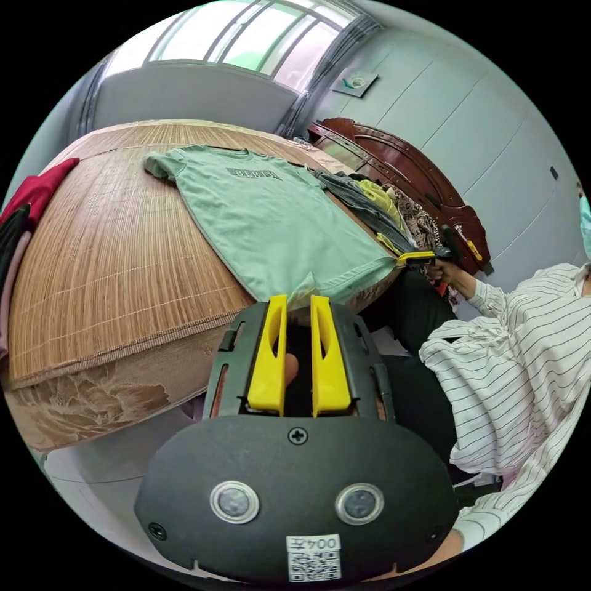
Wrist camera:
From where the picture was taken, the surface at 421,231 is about 0.784 m away.
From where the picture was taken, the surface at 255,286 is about 0.269 m away.
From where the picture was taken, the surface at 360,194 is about 0.744 m away.
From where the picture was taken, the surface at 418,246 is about 0.784 m away.
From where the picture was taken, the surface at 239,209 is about 0.367 m away.
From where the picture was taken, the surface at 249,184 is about 0.470 m away.
